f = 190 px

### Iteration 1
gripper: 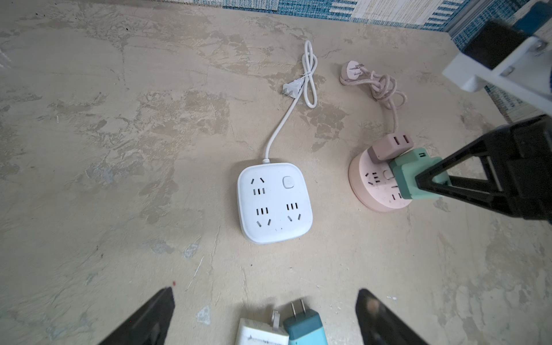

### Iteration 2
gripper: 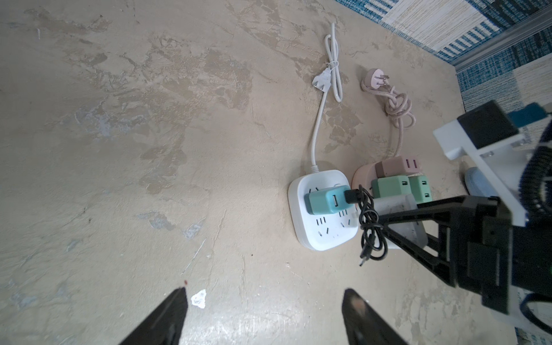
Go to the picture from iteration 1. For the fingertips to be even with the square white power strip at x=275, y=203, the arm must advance 0.149 m.
